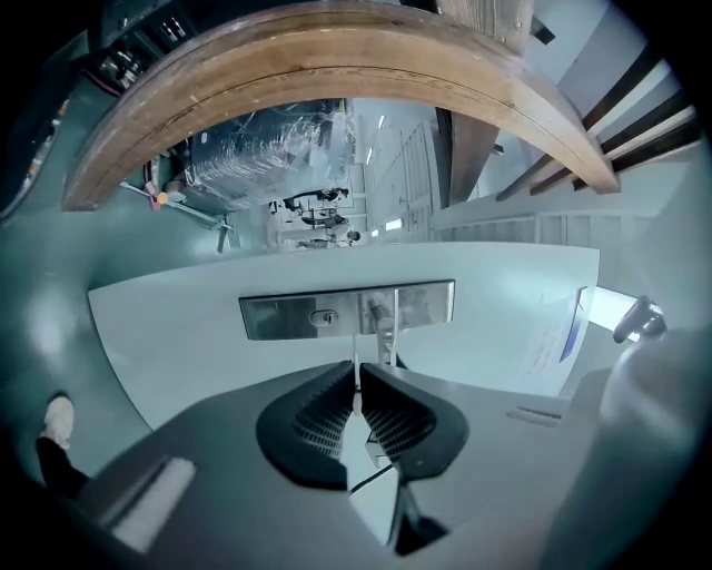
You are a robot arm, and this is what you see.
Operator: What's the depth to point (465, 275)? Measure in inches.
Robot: Maybe 9.7 in.
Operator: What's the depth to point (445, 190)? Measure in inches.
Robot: Maybe 69.8 in.
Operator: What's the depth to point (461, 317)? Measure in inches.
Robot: Maybe 10.2 in.
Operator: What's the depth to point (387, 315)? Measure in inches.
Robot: Maybe 9.1 in.
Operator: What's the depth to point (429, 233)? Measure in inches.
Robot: Maybe 92.2 in.
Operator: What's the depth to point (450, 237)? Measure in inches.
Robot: Maybe 76.9 in.
